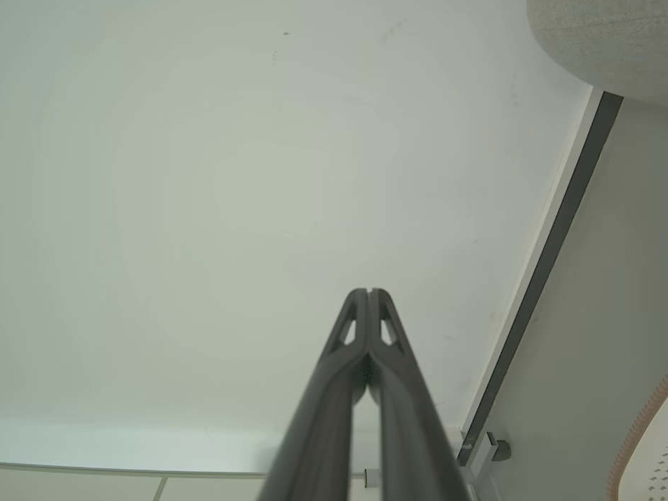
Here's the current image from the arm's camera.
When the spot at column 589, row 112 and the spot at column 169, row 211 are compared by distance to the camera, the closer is the spot at column 589, row 112.
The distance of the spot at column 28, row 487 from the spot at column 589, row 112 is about 1687 mm.
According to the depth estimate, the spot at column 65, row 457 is 1126 mm from the camera.
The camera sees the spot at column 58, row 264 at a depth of 785 mm.
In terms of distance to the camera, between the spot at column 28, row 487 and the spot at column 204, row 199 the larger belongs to the spot at column 28, row 487.
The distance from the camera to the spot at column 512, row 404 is 869 mm.
